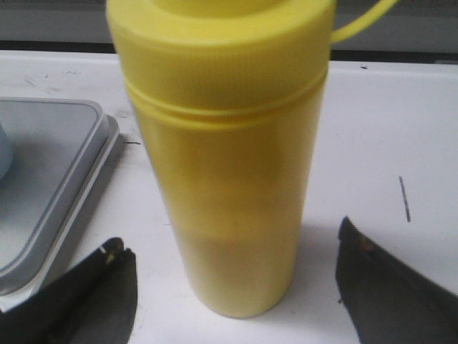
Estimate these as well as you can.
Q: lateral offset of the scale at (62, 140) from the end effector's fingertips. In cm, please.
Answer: Left 11.7 centimeters.
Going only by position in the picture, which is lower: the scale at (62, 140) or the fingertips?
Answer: The fingertips.
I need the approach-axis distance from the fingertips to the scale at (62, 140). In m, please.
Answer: 0.136 meters.
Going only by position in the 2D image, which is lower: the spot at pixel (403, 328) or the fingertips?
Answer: The spot at pixel (403, 328).
